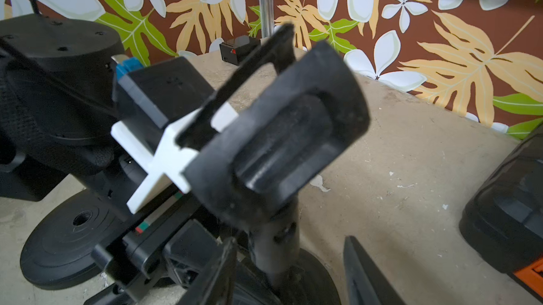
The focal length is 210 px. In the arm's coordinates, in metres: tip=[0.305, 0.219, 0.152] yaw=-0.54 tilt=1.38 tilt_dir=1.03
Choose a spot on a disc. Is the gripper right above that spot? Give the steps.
Disc: pixel (57, 263)
Spot straight below the gripper: (290, 249)
Gap right in the image ≈ -0.230 m
Gap up in the image ≈ 0.040 m, after correcting for the viewing angle (in raw pixels, the point is below the landing spot)
Image right, in the arm's axes = (cos(yaw), sin(yaw)) = (cos(-0.54), sin(-0.54)) = (0.858, -0.514)
Image up, in the arm's axes = (-sin(yaw), cos(yaw)) = (0.514, 0.858)
Move = gap right × image right + gap up × image up = -0.230 × (0.858, -0.514) + 0.040 × (0.514, 0.858) = (-0.177, 0.153) m
Goal = tip + move = (0.305, 0.219) + (-0.177, 0.153) = (0.128, 0.372) m
Length of the move = √((-0.177)² + 0.153²) = 0.234 m
Lined up (within 0.02 m)? 0.234 ≥ 0.02, so no
